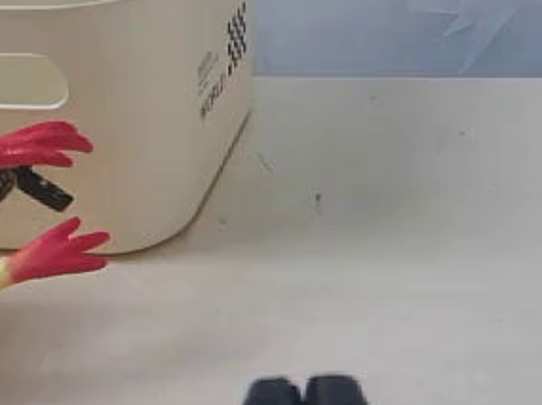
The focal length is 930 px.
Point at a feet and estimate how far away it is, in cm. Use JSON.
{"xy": [54, 253], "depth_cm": 40.0}
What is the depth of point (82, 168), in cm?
46.5
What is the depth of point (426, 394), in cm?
40.0
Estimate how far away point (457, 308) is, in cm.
45.1
